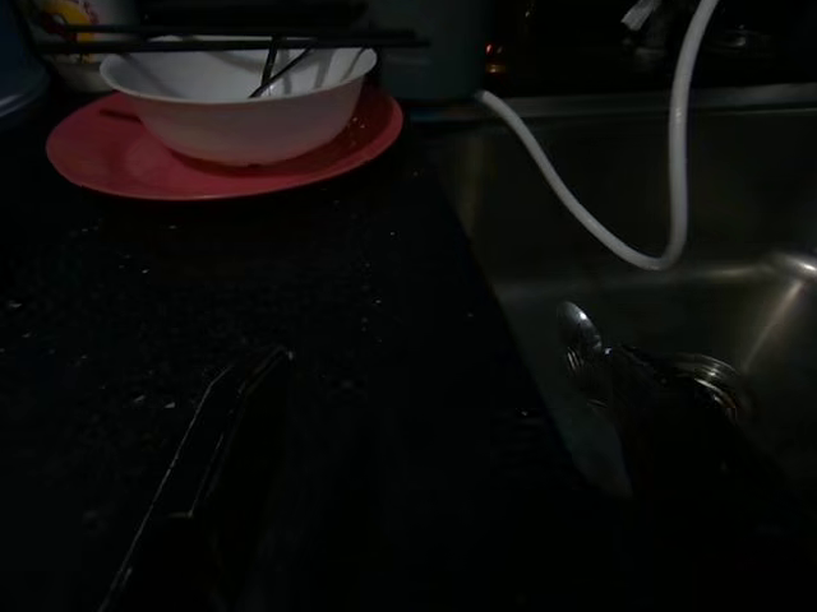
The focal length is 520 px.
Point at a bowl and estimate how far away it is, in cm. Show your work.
Pixel: (239, 137)
Edges: (134, 110), (354, 105)
Size in pixels = sqrt((354 - 134)**2 + (110 - 105)**2) = 220 px
Real size ~ 12.1 cm
Depth = focal length * real size / size in pixels = 520 * 12.1 / 220 = 28.6 cm
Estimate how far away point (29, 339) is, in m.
0.202
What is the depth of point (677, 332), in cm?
56.8
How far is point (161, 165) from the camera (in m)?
0.317
